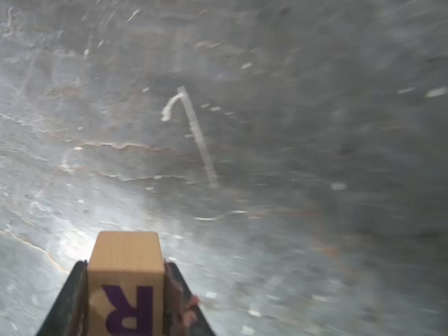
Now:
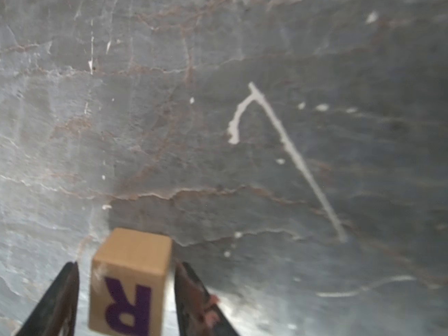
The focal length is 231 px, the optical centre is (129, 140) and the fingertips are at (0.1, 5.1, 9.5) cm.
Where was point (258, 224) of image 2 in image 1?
[169, 172]
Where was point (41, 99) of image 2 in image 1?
[46, 67]
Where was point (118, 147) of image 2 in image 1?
[94, 110]
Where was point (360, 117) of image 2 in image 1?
[231, 118]
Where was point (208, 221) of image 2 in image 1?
[141, 166]
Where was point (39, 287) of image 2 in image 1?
[16, 200]
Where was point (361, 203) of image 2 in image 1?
[225, 166]
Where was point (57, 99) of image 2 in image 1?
[58, 69]
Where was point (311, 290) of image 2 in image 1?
[192, 215]
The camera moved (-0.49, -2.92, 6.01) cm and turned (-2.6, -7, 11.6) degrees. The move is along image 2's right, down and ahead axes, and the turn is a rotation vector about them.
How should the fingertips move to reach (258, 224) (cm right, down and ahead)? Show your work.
Same point in image 1: (169, 172)
Lens distortion: small
Without the rotation = (169, 172) rotated by (2.6, 7, -11.6) degrees = (203, 150)
Shift in y = 150 - 224 = -74 px
Pixels from centre = 150 - 140 = 10 px
Depth = (focal length · move down - pixels from centre · move ahead) / shift = (231 · (-2.92) - 10 · 6.01) / (-74) = (-674.52 - 60.1) / (-74) = -734.62 / (-74) = 9.9 cm
Right of the camera ≈ 5.6 cm
Down from the camera ≈ 3.4 cm
From the fingertips = (right, down, depth) - fingertips = (5.6, 3.4, 9.9) - (0.1, 5.1, 9.5) = (5.5, -1.7, 0.4) cm
If I closed now, would that point be between the fingertips? no
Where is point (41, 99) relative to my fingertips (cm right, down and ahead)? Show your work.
Same point in image 1: (46, 67)
Lens distortion: small, but non-square pixels can throw off triangulation
Depth by eye ≈ 12.8 cm
Right of the camera ≈ -4.9 cm
Down from the camera ≈ -2.1 cm
From the fingertips = (right, down, depth) - fingertips = (-4.9, -2.1, 12.8) - (0.1, 5.1, 9.5) = (-5.0, -7.2, 3.3) cm
If I closed now, would that point be between the fingertips? no
